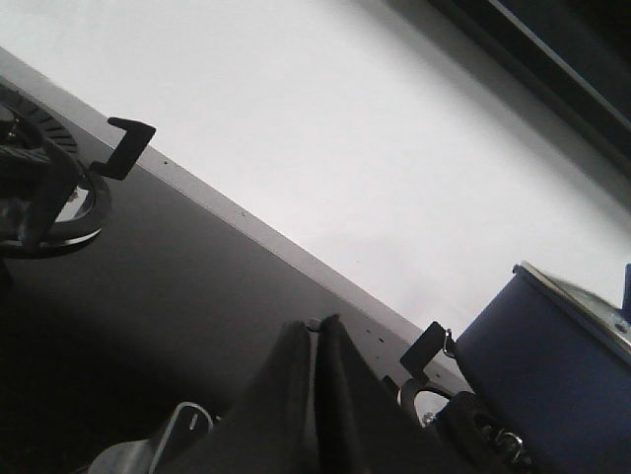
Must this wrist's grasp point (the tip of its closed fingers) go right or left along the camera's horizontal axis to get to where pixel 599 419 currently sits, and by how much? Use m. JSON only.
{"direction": "right", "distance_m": 0.164}

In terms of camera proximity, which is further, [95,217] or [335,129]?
[335,129]

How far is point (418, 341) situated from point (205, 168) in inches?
11.59

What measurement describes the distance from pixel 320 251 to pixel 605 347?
0.347 meters

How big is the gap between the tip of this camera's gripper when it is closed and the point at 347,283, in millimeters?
469

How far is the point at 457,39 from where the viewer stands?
53.3 centimetres

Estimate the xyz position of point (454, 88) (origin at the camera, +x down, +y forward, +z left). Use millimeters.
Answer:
(-145, 549, -155)

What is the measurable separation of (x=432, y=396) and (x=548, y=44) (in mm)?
356

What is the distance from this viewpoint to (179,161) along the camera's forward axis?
0.540 meters

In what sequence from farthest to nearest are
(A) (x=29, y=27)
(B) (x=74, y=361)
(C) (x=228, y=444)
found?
(A) (x=29, y=27) → (B) (x=74, y=361) → (C) (x=228, y=444)

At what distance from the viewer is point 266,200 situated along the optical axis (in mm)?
564

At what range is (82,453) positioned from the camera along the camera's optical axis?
0.179 m

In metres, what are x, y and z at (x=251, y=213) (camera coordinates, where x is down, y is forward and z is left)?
(-0.004, 0.566, 0.075)

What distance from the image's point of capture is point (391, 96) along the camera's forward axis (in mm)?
544

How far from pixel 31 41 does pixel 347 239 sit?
1.295 feet

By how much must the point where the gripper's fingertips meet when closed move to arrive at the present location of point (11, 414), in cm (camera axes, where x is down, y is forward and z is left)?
(3.7, 5.8, 10.8)

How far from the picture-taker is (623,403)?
0.912 feet

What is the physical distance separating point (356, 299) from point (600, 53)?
1.196 feet

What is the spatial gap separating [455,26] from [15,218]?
18.17 inches

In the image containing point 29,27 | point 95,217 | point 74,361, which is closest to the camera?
point 74,361

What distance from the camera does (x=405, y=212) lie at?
586 millimetres

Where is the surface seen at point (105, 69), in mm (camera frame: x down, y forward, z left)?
(-152, 507, 218)

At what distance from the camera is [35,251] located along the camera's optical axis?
258 millimetres

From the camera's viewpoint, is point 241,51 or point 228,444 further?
point 241,51

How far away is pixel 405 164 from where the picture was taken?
56.9 centimetres

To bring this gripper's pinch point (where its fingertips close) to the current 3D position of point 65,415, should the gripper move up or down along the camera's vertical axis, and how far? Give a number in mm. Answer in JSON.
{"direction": "down", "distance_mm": 43}

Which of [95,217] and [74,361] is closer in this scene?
[74,361]
